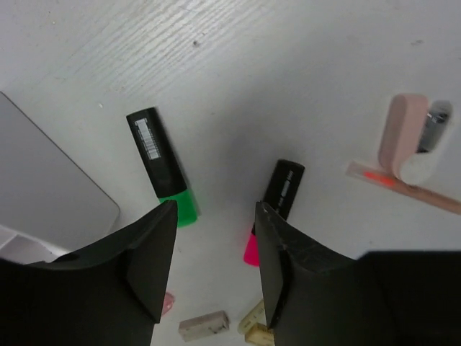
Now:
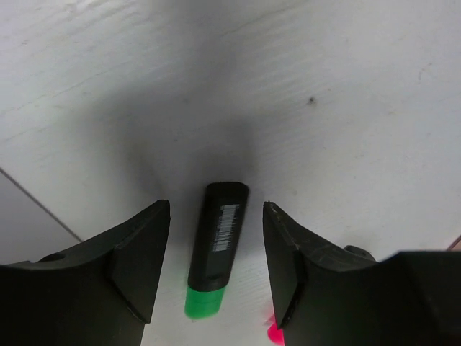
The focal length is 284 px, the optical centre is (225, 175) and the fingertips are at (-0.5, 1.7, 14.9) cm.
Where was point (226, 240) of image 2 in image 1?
[154, 148]
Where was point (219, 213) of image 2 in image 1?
[136, 128]
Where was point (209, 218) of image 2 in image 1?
[135, 135]
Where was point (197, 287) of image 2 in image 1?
[160, 194]
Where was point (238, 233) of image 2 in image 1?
[165, 142]
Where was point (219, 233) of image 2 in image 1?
[145, 143]
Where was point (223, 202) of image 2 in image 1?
[135, 119]
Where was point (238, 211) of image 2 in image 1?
[148, 123]
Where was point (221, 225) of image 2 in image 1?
[143, 136]
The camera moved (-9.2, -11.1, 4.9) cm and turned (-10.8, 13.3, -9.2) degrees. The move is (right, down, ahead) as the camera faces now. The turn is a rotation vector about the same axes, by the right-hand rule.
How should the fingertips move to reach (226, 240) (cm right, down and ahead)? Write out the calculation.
Match in image 1: (154, 148)
Lens distortion: small
Without the rotation = (154, 148) rotated by (10.8, -13.3, 9.2) degrees = (84, 69)
Disparity in y = 69 - 240 = -171 px
Pixels from centre = 69 - 175 = -106 px
Depth = (focal length · move down - pixels from centre · move ahead) / disparity = (284 · (-11.1) - (-106) · 4.9) / (-171) = (-3152.4 - (-519.4)) / (-171) = -2633 / (-171) = 15.4 cm
Right of the camera = (x - centre x) · depth / focal length = (226 - 225) · 15.4 / 284 = 0.1 cm
Down from the camera = (y - centre y) · depth / focal length = (240 - 175) · 15.4 / 284 = 3.5 cm
Offset = (right, down, depth) - fingertips = (0.1, 3.5, 15.4) - (-0.5, 1.7, 14.9) = (0.6, 1.8, 0.5) cm
Between the fingers? maybe
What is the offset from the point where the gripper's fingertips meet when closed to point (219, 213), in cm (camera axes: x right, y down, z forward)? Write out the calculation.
Match in image 1: (136, 128)
Lens distortion: small
Without the rotation = (136, 128) rotated by (10.8, -13.3, 9.2) degrees = (64, 40)
Disparity in y = 40 - 213 = -173 px
Pixels from centre = 40 - 175 = -135 px
Depth = (focal length · move down - pixels from centre · move ahead) / disparity = (284 · (-11.1) - (-135) · 4.9) / (-173) = (-3152.4 - (-661.5)) / (-173) = -2490.9 / (-173) = 14.4 cm
Right of the camera = (x - centre x) · depth / focal length = (219 - 225) · 14.4 / 284 = -0.3 cm
Down from the camera = (y - centre y) · depth / focal length = (213 - 175) · 14.4 / 284 = 1.9 cm
Offset = (right, down, depth) - fingertips = (-0.3, 1.9, 14.4) - (-0.5, 1.7, 14.9) = (0.2, 0.2, -0.5) cm
Between the fingers? yes
